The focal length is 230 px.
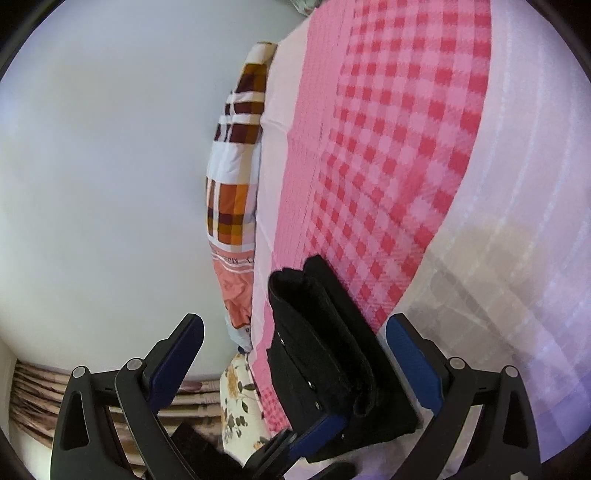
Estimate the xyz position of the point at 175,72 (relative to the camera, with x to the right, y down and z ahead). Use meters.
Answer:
(-0.332, -0.494, 0.424)

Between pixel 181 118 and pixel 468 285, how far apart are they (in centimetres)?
70.9

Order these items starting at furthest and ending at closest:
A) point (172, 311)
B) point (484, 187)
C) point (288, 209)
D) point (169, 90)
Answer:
point (172, 311) → point (169, 90) → point (288, 209) → point (484, 187)

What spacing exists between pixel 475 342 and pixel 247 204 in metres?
0.554

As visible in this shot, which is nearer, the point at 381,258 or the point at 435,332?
the point at 435,332

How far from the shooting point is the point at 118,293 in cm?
72.7

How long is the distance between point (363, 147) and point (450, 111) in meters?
0.088

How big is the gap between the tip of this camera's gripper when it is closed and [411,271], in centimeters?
8.0

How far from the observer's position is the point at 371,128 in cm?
15.5

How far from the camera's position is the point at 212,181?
1.868 ft

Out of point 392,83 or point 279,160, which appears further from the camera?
point 279,160

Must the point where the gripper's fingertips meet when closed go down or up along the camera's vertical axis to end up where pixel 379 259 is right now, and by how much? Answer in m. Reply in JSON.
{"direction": "up", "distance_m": 0.028}

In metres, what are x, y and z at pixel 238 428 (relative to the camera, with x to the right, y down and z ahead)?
(-0.247, 0.787, 0.748)

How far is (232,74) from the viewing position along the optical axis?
19.10 inches

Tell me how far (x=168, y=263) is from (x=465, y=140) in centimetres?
86.9

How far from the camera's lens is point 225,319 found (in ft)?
3.209

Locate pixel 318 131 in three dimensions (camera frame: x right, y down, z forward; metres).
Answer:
(0.028, -0.136, 0.238)

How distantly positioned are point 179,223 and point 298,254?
1.758ft

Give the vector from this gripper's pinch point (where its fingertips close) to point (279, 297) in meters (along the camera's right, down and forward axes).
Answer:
(-0.016, 0.010, 0.087)

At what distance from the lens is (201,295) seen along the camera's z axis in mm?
863

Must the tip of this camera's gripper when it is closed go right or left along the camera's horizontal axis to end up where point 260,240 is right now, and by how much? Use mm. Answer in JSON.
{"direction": "left", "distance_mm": 87}

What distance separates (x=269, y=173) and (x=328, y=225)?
264 millimetres

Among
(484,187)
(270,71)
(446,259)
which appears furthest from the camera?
(270,71)

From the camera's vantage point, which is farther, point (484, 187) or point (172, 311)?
point (172, 311)

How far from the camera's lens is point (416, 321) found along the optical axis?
13.3 centimetres

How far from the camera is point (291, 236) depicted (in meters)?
0.346

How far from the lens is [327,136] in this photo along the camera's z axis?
0.221 m
